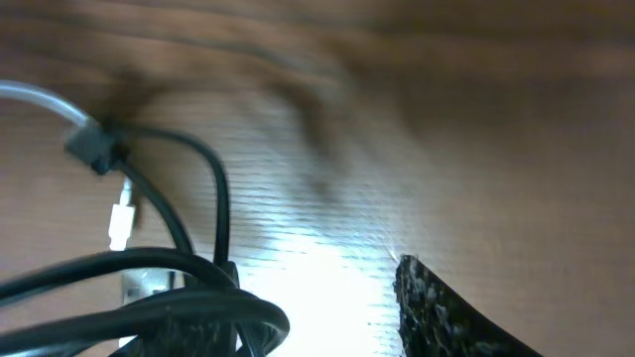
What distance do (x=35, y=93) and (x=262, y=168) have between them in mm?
133

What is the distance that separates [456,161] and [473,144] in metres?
0.01

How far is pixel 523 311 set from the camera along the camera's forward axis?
0.16m

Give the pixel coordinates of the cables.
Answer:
(179, 312)

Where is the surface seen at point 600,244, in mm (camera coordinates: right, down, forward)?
(129, 30, 143)

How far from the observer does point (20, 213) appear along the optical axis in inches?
7.61

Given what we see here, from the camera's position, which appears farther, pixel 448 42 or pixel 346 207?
pixel 346 207

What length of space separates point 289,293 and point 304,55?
0.12 metres

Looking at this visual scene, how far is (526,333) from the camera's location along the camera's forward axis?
0.16 metres

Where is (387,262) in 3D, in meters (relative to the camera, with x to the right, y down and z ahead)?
(0.037, 0.043, 0.162)

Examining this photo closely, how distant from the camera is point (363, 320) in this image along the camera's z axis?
0.562 feet

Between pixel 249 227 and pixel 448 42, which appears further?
pixel 249 227

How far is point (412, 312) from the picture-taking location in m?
0.08

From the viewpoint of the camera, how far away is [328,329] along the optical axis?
176mm

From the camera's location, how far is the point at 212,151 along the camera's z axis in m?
0.16

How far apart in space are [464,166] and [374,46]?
0.07m

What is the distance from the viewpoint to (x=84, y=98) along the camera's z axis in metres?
0.17
